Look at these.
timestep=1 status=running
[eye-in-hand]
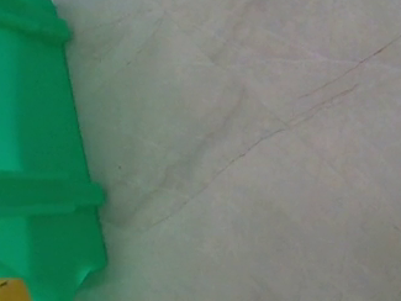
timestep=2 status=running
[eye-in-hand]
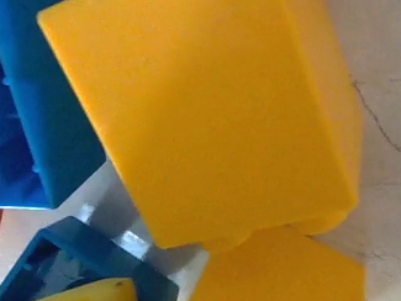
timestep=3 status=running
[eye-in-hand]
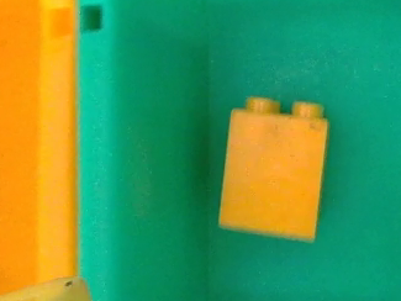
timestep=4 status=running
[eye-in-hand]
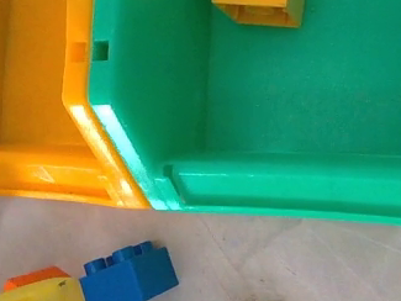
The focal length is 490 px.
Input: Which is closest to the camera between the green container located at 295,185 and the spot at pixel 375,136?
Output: the green container located at 295,185
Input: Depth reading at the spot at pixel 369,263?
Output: about 0.202 metres
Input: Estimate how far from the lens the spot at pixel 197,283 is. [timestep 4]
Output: about 0.235 metres
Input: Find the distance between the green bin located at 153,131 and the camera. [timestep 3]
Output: about 0.147 metres
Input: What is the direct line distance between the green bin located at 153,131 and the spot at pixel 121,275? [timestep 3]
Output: about 0.042 metres
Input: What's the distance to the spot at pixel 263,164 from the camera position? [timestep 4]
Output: about 0.176 metres
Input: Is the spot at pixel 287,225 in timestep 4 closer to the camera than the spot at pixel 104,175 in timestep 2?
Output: no
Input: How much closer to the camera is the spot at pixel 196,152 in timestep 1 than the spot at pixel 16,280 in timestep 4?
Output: 0.032 metres
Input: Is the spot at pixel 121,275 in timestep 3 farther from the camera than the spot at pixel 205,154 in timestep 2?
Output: yes
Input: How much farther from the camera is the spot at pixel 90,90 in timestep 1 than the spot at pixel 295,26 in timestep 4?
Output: 0.040 metres
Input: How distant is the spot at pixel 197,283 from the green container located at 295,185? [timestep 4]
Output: about 0.087 metres
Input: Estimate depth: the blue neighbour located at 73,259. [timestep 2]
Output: about 0.113 metres
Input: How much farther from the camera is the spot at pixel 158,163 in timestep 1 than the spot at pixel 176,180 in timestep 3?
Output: 0.059 metres
